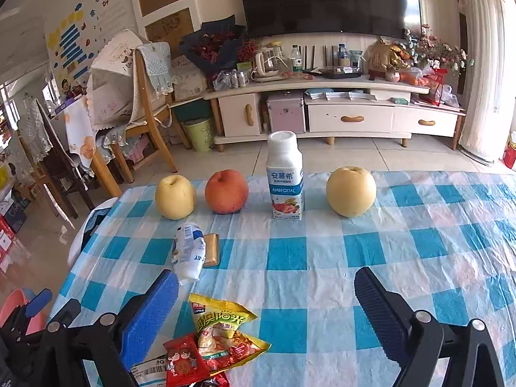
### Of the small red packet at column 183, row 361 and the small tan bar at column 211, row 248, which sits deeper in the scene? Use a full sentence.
Of the small red packet at column 183, row 361 and the small tan bar at column 211, row 248, the one with the larger depth is the small tan bar.

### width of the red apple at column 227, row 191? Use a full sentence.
The real-world width of the red apple at column 227, row 191 is close to 7.7cm.

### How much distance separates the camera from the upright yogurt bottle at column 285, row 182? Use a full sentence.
Measured from the camera, the upright yogurt bottle at column 285, row 182 is 31.4cm away.

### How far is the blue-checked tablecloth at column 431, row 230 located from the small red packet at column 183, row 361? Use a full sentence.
Measured in 3D, the distance from the blue-checked tablecloth at column 431, row 230 to the small red packet at column 183, row 361 is 39.2cm.

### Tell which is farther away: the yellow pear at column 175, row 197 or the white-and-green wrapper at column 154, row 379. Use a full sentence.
Of the pair the yellow pear at column 175, row 197 and the white-and-green wrapper at column 154, row 379, the one farther out is the yellow pear.

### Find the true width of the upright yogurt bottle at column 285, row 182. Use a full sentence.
The estimated width of the upright yogurt bottle at column 285, row 182 is 5.0cm.

